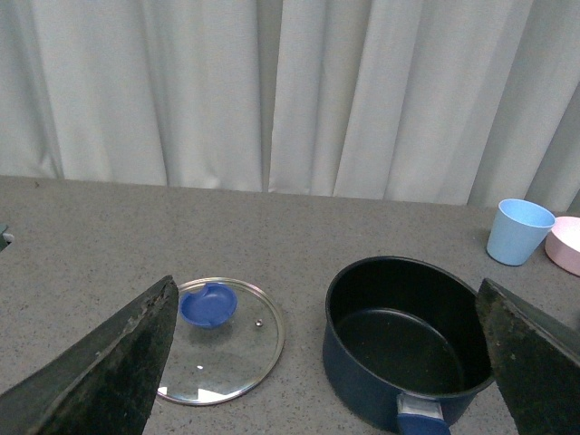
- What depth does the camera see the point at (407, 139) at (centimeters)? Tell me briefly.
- Estimated at 65.0 cm.
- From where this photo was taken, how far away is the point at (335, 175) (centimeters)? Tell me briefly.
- Close to 68.9 cm.
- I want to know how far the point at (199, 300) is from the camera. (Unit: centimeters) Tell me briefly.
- Around 39.8 cm.
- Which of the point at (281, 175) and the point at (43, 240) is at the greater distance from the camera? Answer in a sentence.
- The point at (281, 175) is farther.
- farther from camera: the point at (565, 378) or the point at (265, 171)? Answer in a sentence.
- The point at (265, 171) is deeper.
